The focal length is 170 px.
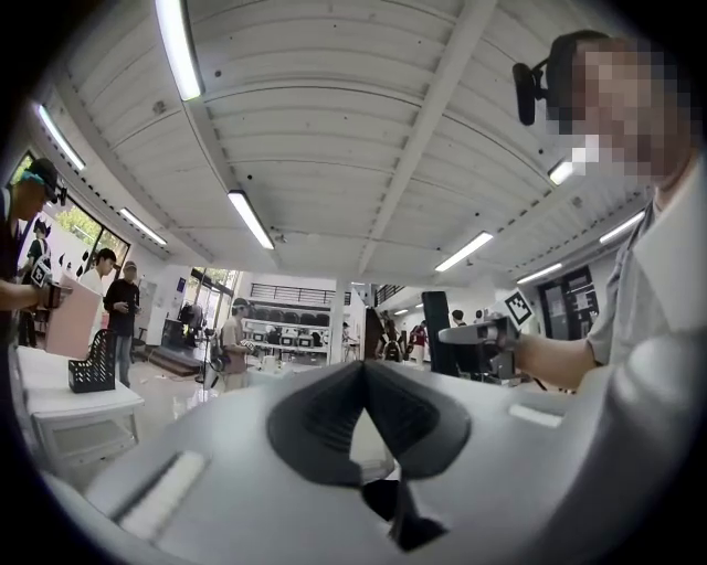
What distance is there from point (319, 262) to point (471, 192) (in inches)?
123.87

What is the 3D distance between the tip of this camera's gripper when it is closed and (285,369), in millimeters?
3030

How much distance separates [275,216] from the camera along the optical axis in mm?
2296

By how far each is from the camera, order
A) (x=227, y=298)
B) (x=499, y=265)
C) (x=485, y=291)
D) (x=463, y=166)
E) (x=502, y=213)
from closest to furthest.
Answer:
(x=463, y=166) < (x=502, y=213) < (x=499, y=265) < (x=485, y=291) < (x=227, y=298)

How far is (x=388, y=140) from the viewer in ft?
4.096

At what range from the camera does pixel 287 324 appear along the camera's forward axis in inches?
119.05

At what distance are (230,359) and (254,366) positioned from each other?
69.6 centimetres

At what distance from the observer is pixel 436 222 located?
2263 millimetres

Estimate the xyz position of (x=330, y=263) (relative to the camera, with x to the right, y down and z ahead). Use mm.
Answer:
(-604, -404, 3806)

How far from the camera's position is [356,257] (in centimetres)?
349.1

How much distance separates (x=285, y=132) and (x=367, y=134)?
0.749 metres

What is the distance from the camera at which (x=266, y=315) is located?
9.943 ft

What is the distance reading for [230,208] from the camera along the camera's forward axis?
6.655 feet

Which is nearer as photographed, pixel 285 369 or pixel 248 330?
pixel 285 369

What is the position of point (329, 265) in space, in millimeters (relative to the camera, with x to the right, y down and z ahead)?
(-648, -363, 3916)

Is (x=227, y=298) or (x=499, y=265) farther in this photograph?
(x=227, y=298)

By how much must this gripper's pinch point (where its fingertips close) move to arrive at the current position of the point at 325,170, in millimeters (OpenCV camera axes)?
(-349, -1244, 1477)

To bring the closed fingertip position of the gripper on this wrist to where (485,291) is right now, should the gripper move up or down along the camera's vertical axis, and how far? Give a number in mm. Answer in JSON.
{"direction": "down", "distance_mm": 245}

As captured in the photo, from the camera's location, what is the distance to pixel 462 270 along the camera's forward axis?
373.3 cm

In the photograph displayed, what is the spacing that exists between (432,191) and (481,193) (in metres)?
0.646

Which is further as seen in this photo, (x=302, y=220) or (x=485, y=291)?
(x=485, y=291)

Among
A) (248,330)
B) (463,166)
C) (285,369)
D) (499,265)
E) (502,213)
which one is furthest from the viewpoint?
(499,265)

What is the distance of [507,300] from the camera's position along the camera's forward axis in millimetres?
239

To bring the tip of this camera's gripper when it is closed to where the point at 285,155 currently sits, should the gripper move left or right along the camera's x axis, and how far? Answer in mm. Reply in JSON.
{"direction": "left", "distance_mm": 734}

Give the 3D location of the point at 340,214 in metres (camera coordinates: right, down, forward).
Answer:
(-0.230, -0.941, 2.266)

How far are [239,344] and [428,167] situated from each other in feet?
9.753

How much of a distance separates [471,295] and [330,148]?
15.899 feet
